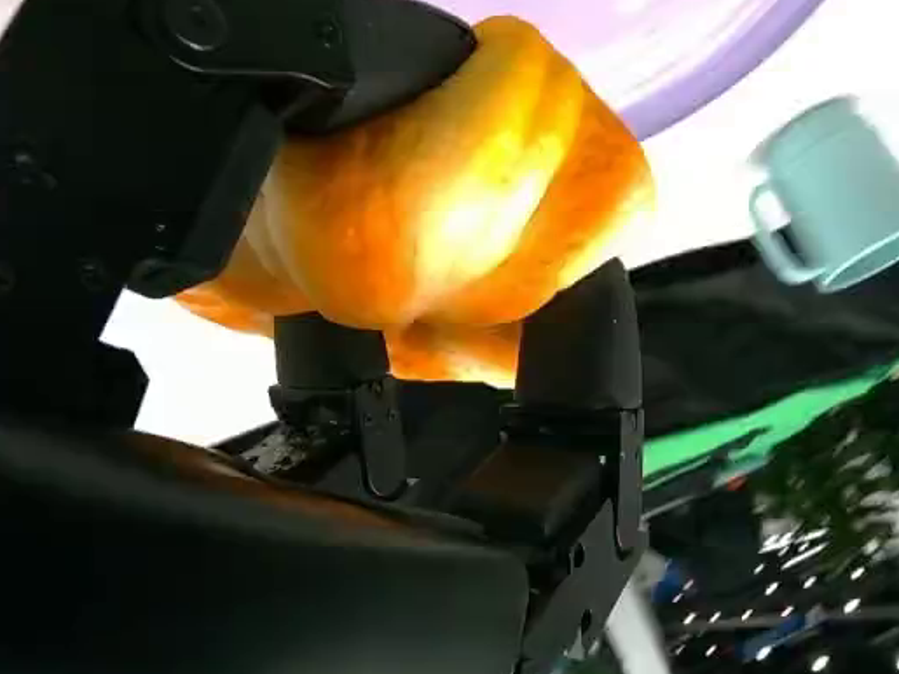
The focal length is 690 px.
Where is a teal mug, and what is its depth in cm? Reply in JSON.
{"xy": [859, 213], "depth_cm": 38.4}
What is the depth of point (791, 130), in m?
0.408
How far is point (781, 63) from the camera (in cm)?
34.3
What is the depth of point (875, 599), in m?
4.149
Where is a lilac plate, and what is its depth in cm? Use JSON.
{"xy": [662, 34], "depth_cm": 27.2}
